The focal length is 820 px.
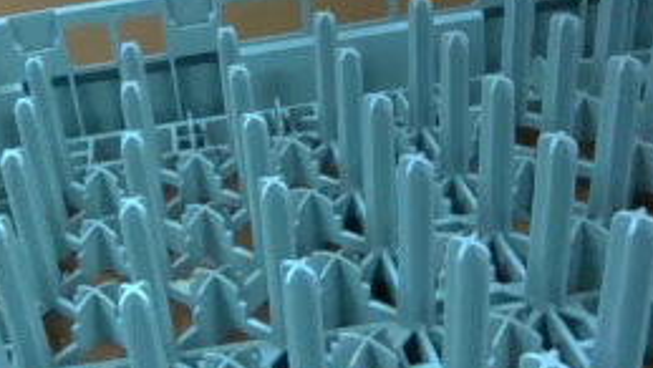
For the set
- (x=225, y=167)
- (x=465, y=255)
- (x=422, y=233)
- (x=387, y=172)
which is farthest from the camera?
(x=225, y=167)

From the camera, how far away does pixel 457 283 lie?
28.2 centimetres

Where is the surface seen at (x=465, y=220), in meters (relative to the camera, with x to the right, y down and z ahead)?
(0.064, 0.017, 0.416)

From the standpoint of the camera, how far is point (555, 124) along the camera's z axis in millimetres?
468

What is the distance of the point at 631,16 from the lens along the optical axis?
52.7 centimetres

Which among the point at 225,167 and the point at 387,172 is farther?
the point at 225,167

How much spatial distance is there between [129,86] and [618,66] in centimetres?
24.4

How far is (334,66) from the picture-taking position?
1.601ft

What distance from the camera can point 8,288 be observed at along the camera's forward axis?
1.009ft

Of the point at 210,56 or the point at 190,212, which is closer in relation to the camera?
the point at 190,212

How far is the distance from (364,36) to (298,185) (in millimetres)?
114

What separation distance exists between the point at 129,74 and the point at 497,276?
23.6 centimetres

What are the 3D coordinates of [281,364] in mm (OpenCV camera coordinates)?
(-20, 73, 341)

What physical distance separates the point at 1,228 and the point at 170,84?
0.219m

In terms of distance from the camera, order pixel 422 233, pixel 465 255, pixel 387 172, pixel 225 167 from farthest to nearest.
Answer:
pixel 225 167, pixel 387 172, pixel 422 233, pixel 465 255

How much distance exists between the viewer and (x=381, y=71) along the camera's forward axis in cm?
51.9

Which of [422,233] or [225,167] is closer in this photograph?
[422,233]

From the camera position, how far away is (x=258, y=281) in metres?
0.382

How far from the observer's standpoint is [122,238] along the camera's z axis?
1.291 feet

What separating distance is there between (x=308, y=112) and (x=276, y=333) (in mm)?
193

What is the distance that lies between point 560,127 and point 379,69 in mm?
111

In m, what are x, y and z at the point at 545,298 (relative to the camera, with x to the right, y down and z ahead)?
(0.086, 0.046, 0.358)

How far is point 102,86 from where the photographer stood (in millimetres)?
489
